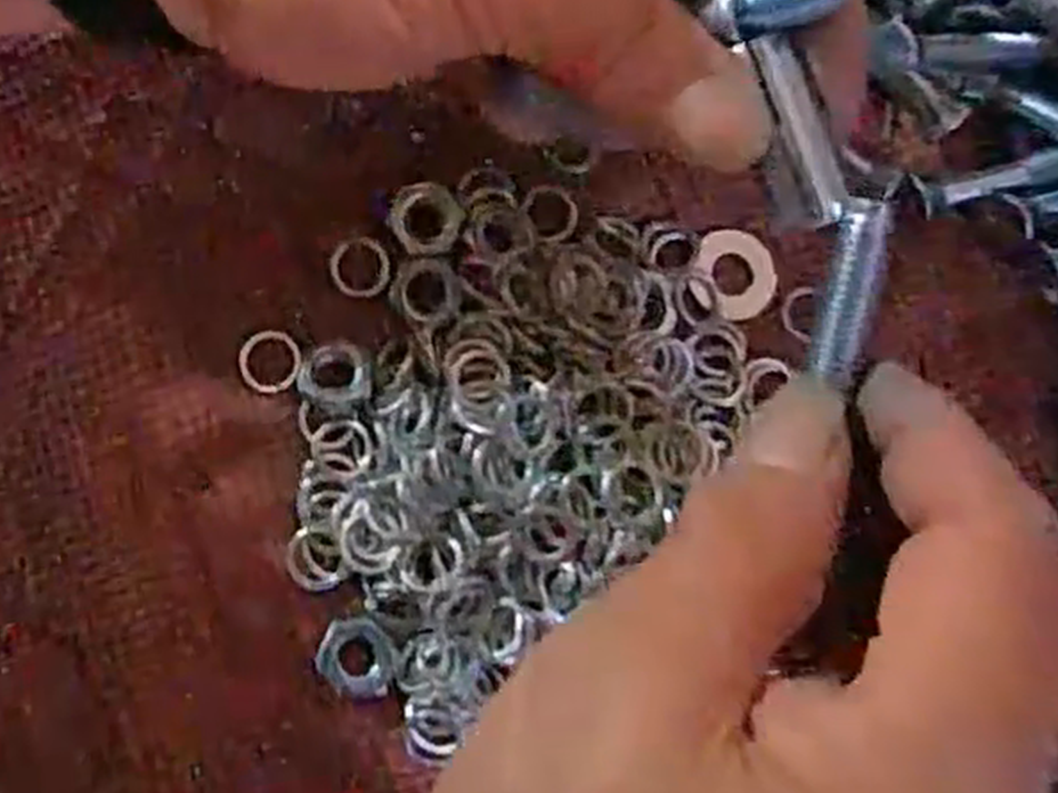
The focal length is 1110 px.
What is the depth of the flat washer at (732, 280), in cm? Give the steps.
Edge pixels: (732, 229), (732, 323)
Physical size ≈ 2.2 cm
Apparent size = 323 - 229 = 94 px
Depth = focal length * physical size / apparent size = 1110 * 2.2 / 94 = 26.0 cm
